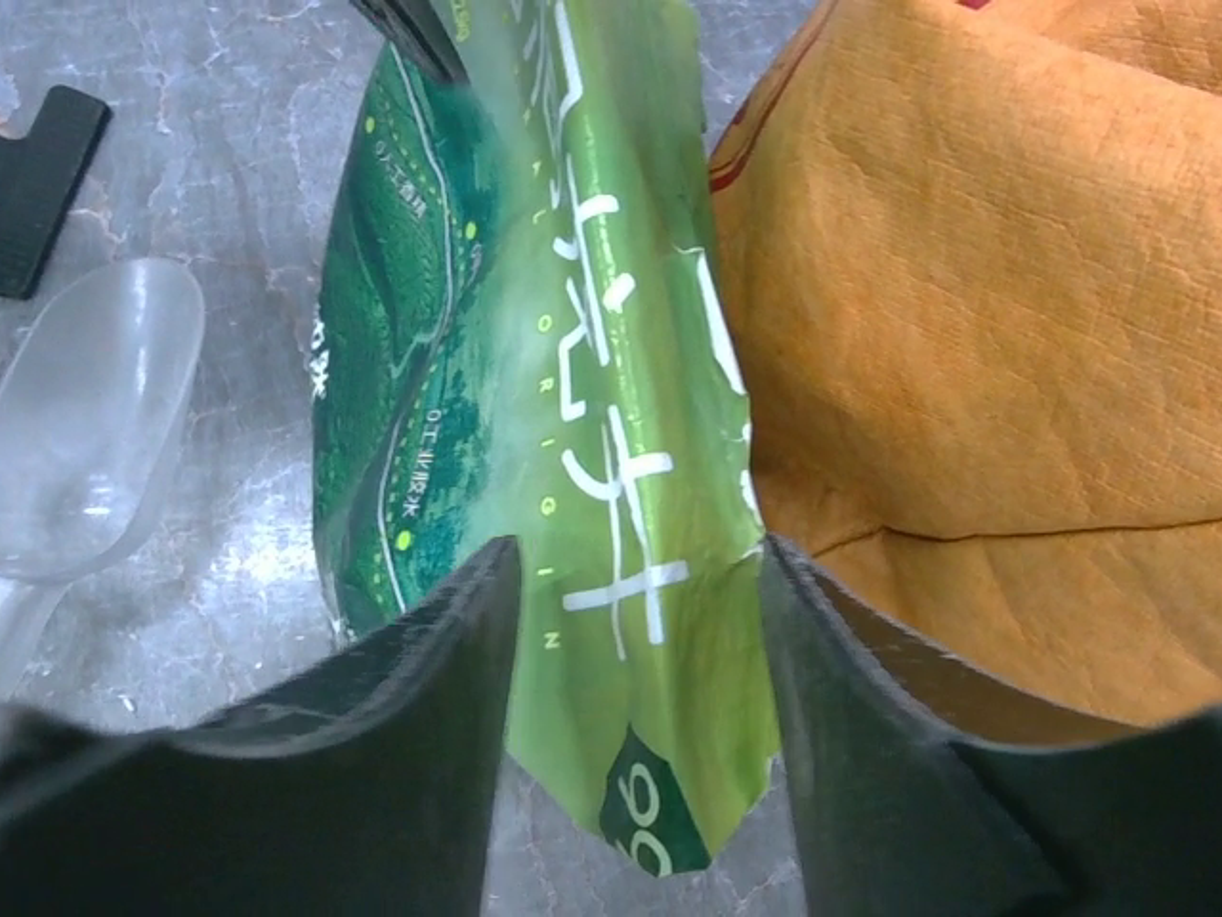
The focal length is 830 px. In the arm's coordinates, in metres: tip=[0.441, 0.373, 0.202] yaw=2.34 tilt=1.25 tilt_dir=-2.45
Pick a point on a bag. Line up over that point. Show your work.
Bag: at (1091, 295)
Where the gripper would land: (640, 557)
Offset right in the picture ≈ 0.078 m
Offset up in the picture ≈ 0.044 m
Picture right, in the arm's axes = (cos(yaw), sin(yaw)) = (cos(2.34), sin(2.34)) = (-0.696, 0.718)
Picture up, in the arm's axes = (-sin(yaw), cos(yaw)) = (-0.718, -0.696)
Move = offset right × picture right + offset up × picture up = 0.078 × (-0.696, 0.718) + 0.044 × (-0.718, -0.696) = (-0.086, 0.025) m
New position = tip + move = (0.441, 0.373) + (-0.086, 0.025) = (0.355, 0.398) m
Length of the move = √((-0.086)² + 0.025²) = 0.090 m
Lined up before the move (within 0.02 m)? 0.090 ≥ 0.02, so no
